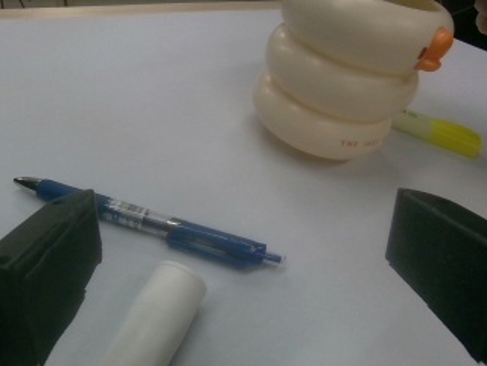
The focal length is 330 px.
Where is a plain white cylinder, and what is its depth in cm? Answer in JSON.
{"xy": [160, 316], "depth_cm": 12.3}
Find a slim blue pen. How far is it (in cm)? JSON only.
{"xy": [151, 223], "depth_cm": 17.1}
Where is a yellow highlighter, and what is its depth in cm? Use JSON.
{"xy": [439, 133], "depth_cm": 28.0}
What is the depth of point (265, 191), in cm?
21.3
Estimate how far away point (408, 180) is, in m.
0.243
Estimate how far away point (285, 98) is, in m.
0.214
